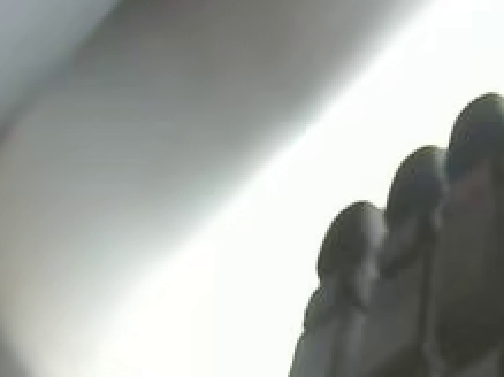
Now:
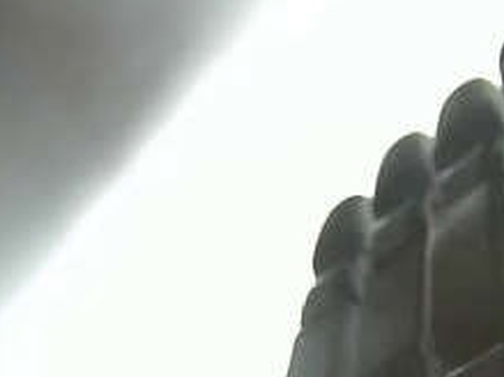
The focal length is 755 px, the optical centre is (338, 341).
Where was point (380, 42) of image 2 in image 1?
out of view
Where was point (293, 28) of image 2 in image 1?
out of view
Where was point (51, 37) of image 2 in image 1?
out of view
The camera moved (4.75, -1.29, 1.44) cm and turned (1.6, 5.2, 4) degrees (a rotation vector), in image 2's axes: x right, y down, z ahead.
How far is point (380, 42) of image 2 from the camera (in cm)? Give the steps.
Match in image 1: out of view, so can't triangulate
Depth by eye ≈ 33.0 cm
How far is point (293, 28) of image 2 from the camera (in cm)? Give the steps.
Match in image 1: out of view, so can't triangulate
Depth by eye ≈ 33.3 cm
